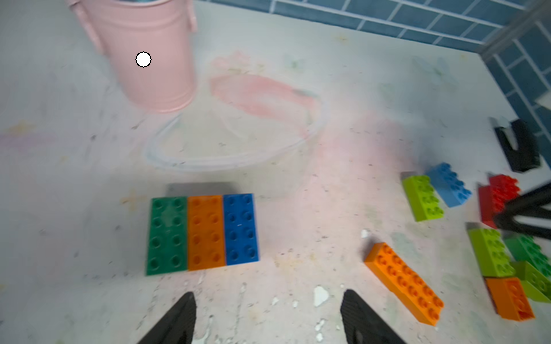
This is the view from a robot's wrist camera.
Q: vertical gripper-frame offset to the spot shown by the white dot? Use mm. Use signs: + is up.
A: 105
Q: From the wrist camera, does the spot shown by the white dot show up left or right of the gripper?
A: left
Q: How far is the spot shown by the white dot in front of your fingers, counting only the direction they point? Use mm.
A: 164
